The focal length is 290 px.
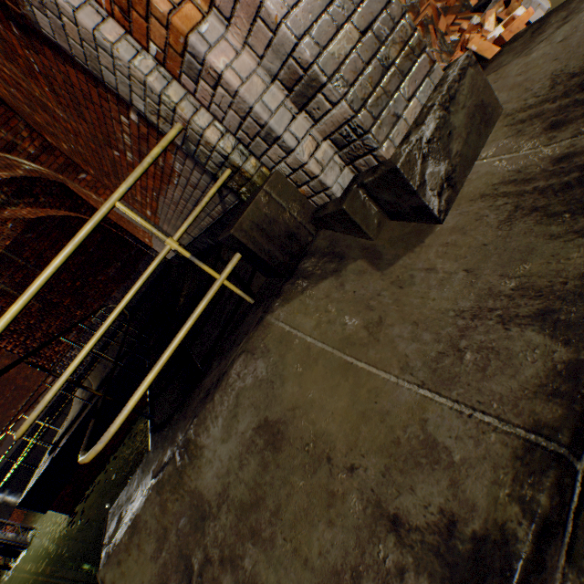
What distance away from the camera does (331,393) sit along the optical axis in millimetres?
1314

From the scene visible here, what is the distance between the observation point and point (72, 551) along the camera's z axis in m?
9.63

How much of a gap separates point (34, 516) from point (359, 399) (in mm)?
18721

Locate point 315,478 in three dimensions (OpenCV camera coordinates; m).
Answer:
(0.09, 0.73, 1.15)

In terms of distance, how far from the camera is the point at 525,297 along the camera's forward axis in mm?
1006

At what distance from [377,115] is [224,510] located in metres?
1.95

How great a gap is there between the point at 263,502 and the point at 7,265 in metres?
11.4

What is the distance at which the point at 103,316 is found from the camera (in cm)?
986

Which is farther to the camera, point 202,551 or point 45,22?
point 45,22

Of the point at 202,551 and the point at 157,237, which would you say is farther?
the point at 157,237

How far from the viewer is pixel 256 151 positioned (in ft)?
5.69

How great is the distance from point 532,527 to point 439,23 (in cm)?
468

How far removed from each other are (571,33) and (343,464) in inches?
103

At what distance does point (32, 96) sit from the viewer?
11.3 feet

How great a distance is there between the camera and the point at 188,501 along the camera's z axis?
4.51ft

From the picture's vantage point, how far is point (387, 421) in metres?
1.09

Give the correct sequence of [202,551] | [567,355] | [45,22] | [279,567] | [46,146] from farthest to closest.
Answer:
[46,146]
[45,22]
[202,551]
[279,567]
[567,355]

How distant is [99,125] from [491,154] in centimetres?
357

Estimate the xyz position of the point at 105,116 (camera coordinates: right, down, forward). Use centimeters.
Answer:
(-178, -167, 278)

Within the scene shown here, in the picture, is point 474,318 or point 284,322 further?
point 284,322

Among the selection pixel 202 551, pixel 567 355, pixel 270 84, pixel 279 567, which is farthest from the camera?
pixel 270 84

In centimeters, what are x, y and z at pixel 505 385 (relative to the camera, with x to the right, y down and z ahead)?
(66, 29, 89)

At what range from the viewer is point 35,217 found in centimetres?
893
